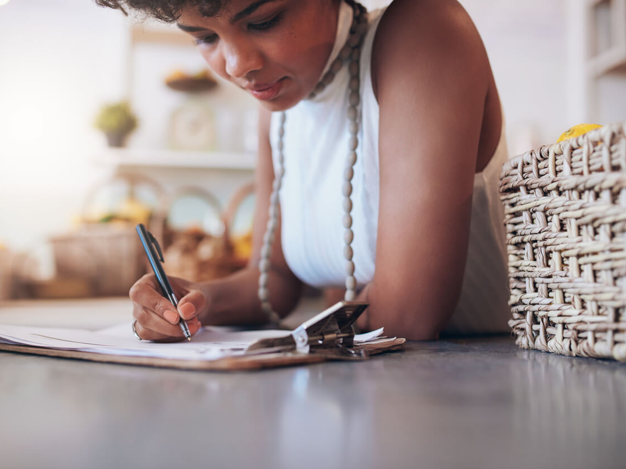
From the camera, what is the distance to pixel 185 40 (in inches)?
115

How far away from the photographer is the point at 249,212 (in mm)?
2791

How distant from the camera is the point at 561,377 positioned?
419 millimetres

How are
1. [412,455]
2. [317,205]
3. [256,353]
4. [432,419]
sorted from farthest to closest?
[317,205] > [256,353] > [432,419] > [412,455]

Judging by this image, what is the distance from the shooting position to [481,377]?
0.42 m

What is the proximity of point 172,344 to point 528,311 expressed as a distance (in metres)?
0.36

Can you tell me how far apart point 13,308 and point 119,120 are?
1.21m

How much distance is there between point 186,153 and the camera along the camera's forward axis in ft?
9.33

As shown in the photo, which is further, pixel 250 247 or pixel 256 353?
pixel 250 247

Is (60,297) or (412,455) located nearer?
(412,455)

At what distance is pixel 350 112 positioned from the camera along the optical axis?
824 mm

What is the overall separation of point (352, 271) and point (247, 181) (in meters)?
2.29

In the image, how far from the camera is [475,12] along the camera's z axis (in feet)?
8.90

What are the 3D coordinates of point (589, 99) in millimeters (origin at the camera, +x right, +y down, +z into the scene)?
(1345, -657, 2633)

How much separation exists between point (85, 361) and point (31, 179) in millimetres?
2754

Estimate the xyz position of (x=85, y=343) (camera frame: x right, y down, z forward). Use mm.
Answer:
(-231, 110, 554)

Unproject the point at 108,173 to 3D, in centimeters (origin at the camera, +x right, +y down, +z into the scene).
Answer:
(-110, -33, 295)

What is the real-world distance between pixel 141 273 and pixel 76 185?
83 centimetres

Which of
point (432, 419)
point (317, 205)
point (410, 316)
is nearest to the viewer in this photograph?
point (432, 419)

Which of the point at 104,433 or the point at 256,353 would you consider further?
the point at 256,353

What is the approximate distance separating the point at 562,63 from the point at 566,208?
2662 millimetres

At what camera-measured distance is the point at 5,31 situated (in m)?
2.93

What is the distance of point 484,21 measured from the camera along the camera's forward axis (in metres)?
2.72
